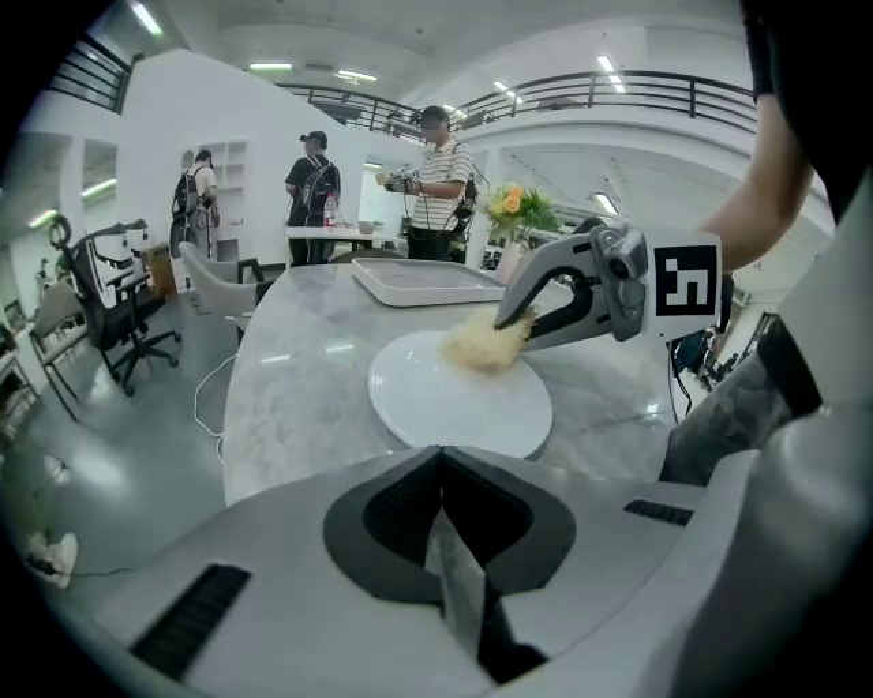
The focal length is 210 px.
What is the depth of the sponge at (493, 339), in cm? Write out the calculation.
Real size ≈ 7.7 cm
Edge pixels: (444, 338), (527, 341)
Size in pixels = √((527 - 444)² + (341 - 338)²) = 83 px
Depth = focal length × real size / size in pixels = 210 × 7.7 / 83 = 19.5 cm
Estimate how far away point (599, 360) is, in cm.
27.5
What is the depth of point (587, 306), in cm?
16.1
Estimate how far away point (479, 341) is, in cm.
18.2
